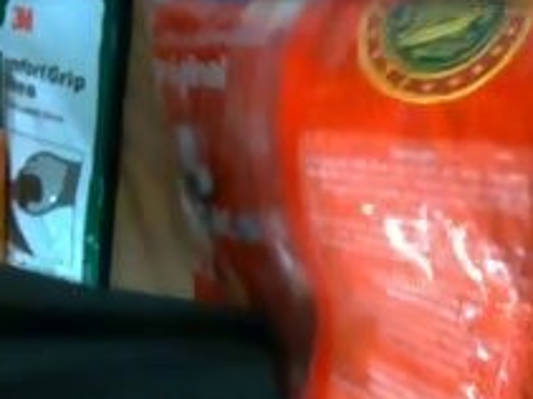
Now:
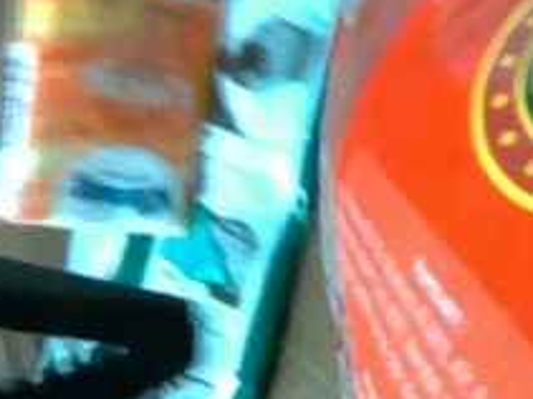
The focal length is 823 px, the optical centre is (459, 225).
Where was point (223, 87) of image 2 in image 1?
[14, 211]
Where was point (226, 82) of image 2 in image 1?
[15, 207]
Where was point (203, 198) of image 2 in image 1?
hidden
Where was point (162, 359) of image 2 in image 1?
moved
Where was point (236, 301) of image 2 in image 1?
hidden
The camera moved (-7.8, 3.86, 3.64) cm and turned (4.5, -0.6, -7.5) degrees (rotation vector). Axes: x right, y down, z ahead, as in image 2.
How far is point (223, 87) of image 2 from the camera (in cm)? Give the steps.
Match in image 1: (14, 211)
Lens distortion: small
With the camera's turn undone = (14, 211) rotated by (-4.5, 0.6, 7.5) degrees = (27, 218)
Parallax in x = 27 − 223 = -196 px
Pixels from centre = 27 − 459 = -432 px
Depth = (focal length × move right − pixels from centre × move ahead) / parallax = (823 × (-7.8) − (-432) × 3.64) / (-196) = (-6419.4 − (-1572.48)) / (-196) = -4846.92 / (-196) = 24.7 cm
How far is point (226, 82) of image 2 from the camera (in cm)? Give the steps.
Match in image 1: (15, 207)
Lens distortion: small
With the camera's turn undone = (15, 207) rotated by (-4.5, 0.6, 7.5) degrees = (29, 215)
Parallax in x = 29 − 226 = -197 px
Pixels from centre = 29 − 459 = -430 px
Depth = (focal length × move right − pixels from centre × move ahead) / parallax = (823 × (-7.8) − (-430) × 3.64) / (-197) = (-6419.4 − (-1565.2)) / (-197) = -4854.2 / (-197) = 24.6 cm
